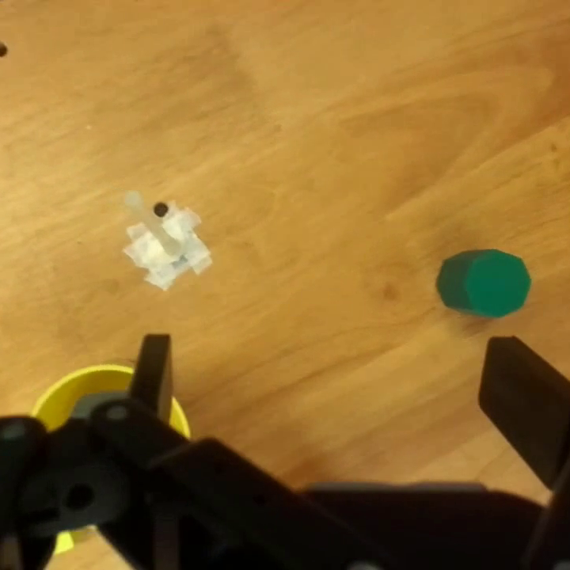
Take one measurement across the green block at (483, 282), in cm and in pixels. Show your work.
Physical size ~ 3.8 cm
Edges: (475, 314), (492, 250)
Apparent size = sqrt((492 - 475)**2 + (314 - 250)**2) = 66 px
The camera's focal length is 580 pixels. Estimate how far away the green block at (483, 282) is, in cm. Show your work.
Depth = focal length * physical size / apparent size = 580 * 3.8 / 66 = 33.4 cm
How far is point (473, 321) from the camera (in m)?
0.37
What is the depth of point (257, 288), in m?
0.36
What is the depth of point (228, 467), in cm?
9.2
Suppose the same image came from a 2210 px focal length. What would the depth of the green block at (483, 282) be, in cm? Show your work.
Depth = focal length * physical size / apparent size = 2210 * 3.8 / 66 = 127.2 cm
